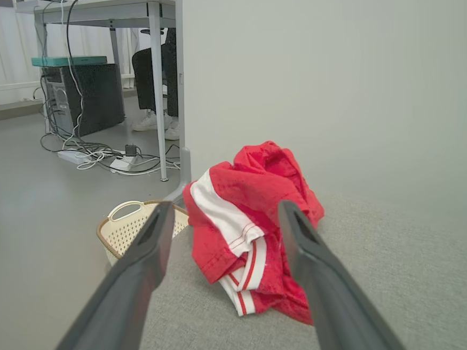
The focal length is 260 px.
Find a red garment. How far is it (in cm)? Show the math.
Position in the image: (233, 198)
Edges: (241, 315), (260, 145)
Size in pixels = sqrt((260 - 241)**2 + (315 - 145)**2) = 171 px
Real size ~ 17.3 cm
Depth = focal length * real size / size in pixels = 260 * 17.3 / 171 = 26.3 cm
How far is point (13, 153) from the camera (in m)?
1.543
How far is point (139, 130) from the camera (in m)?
2.063
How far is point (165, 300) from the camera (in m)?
0.264
